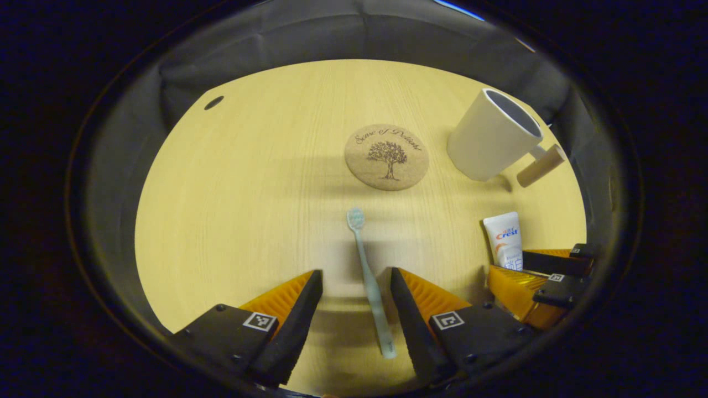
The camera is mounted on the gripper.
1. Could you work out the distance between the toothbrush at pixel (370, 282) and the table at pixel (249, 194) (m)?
about 0.155 m
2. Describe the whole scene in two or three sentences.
A light wooden tabletop is seen through a wide-angle lens, with dark padded-looking material around it. A toothbrush lies near the middle, below a round coaster-like disc with a tree design, while a white mug and a Crest toothpaste tube are on the right. Black and orange gripper fingers with square markers reach in from the bottom and lower right.
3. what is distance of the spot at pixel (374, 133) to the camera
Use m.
about 0.188 m
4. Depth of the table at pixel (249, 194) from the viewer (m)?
about 0.164 m
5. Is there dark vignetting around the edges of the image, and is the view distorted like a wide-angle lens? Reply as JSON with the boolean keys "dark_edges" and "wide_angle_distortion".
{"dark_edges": true, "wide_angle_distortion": true}
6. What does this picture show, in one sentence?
It shows a gripper's view of a pale wooden table holding a toothbrush, a tube of toothpaste, a white mug and a round disc printed with a tree.
